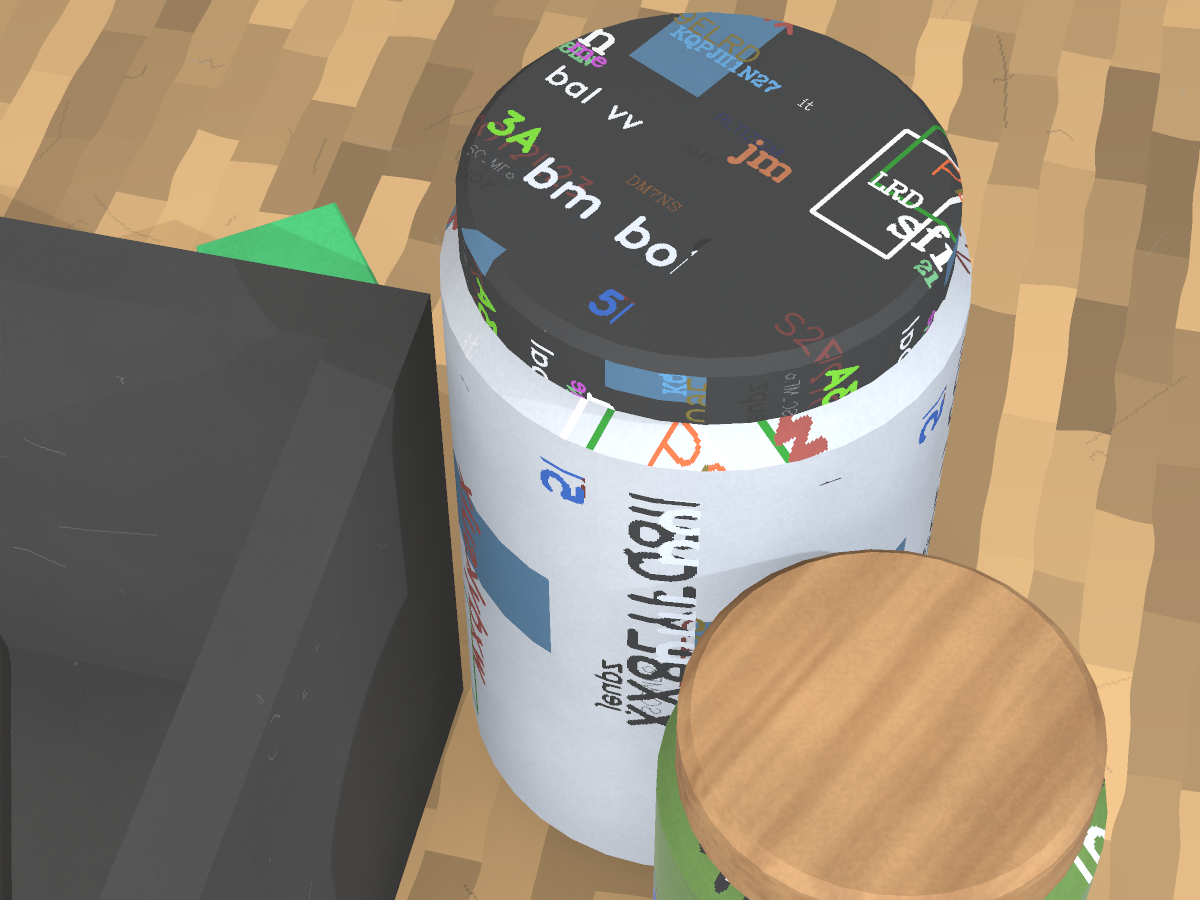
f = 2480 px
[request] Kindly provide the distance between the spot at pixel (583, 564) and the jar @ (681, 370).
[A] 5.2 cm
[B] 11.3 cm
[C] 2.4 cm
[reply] [A] 5.2 cm
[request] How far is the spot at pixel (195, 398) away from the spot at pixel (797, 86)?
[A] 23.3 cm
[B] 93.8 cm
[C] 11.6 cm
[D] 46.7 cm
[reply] [C] 11.6 cm
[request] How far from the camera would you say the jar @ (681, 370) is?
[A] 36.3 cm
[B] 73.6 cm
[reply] [A] 36.3 cm
